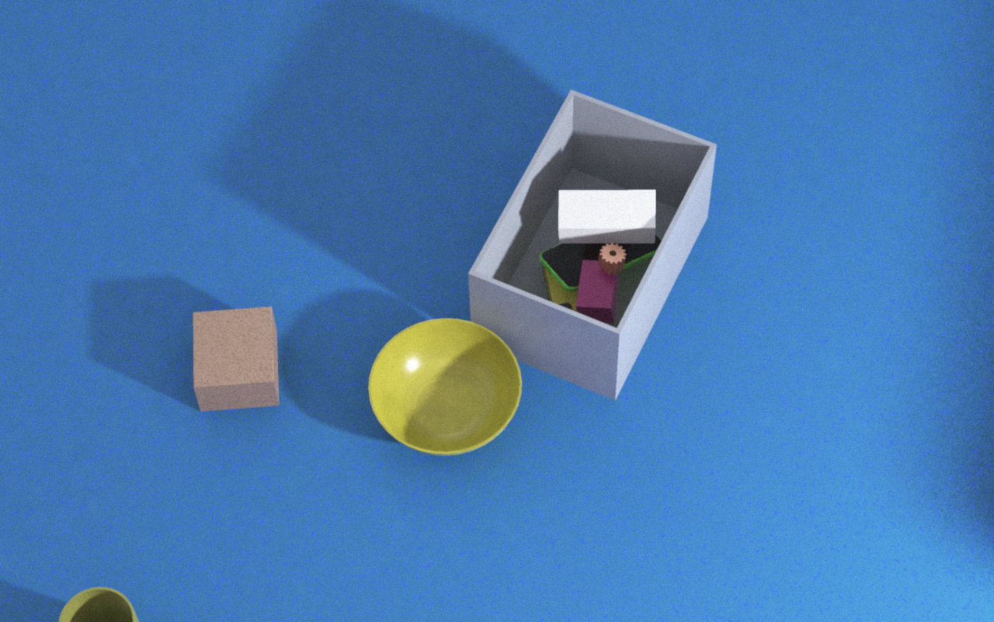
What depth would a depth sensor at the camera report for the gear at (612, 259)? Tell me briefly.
Roughly 2.72 m.
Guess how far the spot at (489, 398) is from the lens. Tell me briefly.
Depth: 2.77 m.
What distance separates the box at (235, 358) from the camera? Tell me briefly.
The depth is 2.74 m.
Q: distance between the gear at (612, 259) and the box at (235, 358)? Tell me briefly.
About 0.48 m.
